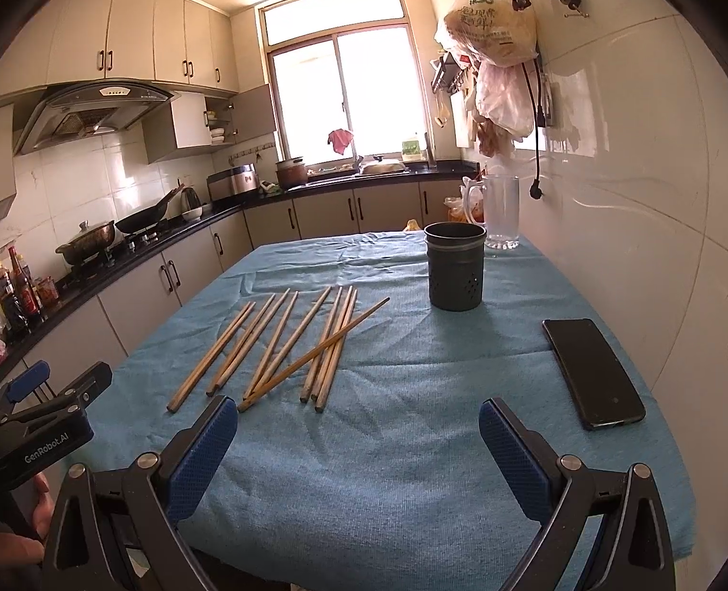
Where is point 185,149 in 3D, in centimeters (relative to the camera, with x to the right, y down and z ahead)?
(-115.8, -98.2, 149.7)

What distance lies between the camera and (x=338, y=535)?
13.8cm

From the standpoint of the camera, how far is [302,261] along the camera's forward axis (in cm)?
62.4

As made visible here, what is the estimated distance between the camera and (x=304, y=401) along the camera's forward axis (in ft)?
0.84

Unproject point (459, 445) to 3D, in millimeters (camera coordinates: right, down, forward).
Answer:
(74, 113, 195)

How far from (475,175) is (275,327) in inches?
55.64

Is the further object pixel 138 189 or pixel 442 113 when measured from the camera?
pixel 442 113

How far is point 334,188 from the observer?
158.1 cm

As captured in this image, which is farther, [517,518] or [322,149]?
[322,149]

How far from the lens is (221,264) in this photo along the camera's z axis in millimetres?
1487

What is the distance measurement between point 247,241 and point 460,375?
176.6 centimetres

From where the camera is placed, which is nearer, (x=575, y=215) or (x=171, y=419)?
(x=171, y=419)

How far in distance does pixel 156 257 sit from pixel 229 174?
0.81m

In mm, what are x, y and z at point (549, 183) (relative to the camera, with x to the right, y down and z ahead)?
(487, -303, 620)

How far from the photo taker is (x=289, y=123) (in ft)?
6.54

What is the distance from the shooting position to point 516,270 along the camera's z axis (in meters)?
0.46

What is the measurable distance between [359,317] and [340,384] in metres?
0.11

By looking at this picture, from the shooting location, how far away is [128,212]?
1294 millimetres

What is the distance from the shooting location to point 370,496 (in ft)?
0.54

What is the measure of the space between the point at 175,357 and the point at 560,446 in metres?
0.46

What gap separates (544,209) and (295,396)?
2.588ft

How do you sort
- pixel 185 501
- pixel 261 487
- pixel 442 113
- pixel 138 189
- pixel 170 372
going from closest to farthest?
pixel 185 501
pixel 261 487
pixel 170 372
pixel 138 189
pixel 442 113

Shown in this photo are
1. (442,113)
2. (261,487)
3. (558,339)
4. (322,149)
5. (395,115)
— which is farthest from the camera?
(322,149)
